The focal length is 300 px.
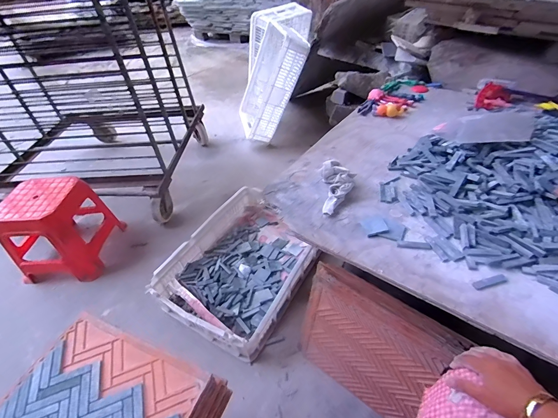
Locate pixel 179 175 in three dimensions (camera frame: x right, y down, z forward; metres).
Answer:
(-0.488, -0.163, 1.496)

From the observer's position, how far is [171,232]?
4.350 feet

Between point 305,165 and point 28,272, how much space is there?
1139 mm

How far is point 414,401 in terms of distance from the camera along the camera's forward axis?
0.70 metres

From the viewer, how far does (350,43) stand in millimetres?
1405

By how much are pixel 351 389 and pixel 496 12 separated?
120.3cm

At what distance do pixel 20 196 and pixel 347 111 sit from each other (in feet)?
4.62

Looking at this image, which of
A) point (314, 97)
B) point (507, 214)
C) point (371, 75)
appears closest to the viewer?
point (507, 214)

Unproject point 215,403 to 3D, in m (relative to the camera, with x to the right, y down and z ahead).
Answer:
(-0.109, 0.334, 0.523)

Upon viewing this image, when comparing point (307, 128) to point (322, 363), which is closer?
point (322, 363)

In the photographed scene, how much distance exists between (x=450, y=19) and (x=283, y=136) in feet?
3.09

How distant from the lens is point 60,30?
1466 mm

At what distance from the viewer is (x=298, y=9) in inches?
70.67

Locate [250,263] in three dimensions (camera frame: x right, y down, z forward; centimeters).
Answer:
(-10.5, 20.2, 112.1)

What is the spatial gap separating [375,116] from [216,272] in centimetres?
76.6

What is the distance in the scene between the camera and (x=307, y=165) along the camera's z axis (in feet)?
2.76

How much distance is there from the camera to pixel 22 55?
1.44 metres

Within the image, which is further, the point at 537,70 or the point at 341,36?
the point at 341,36

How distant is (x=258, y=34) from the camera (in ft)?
5.62

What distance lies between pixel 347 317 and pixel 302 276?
0.31 meters

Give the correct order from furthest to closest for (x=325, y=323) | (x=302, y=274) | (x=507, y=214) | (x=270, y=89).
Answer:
(x=270, y=89), (x=302, y=274), (x=325, y=323), (x=507, y=214)

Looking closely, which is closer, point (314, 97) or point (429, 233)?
point (429, 233)

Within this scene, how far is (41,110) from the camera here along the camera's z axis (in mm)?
1546
